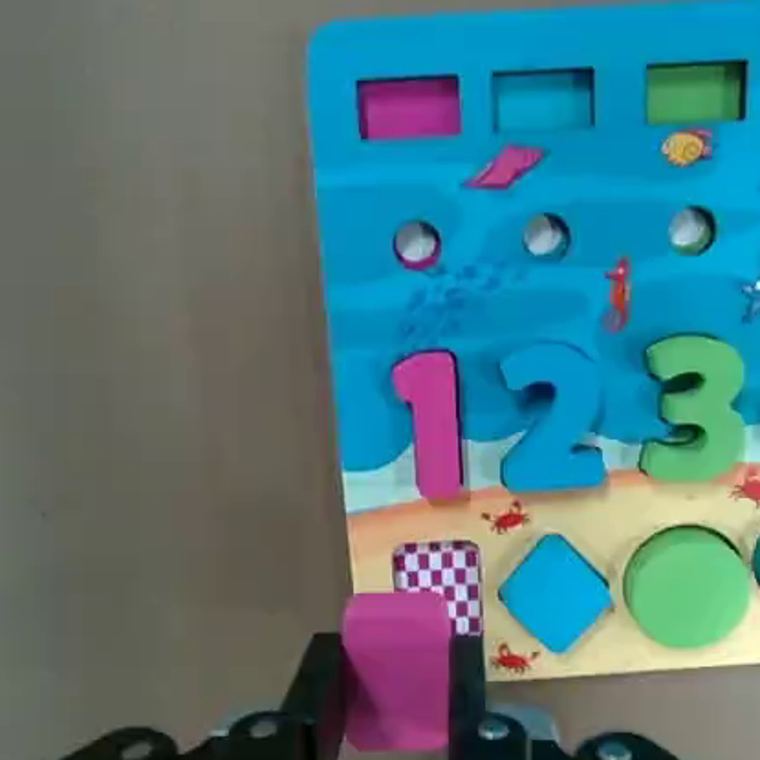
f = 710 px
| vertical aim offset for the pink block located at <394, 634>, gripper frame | 1.2 centimetres up |
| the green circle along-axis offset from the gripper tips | 4.6 centimetres |
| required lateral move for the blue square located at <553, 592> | Right |
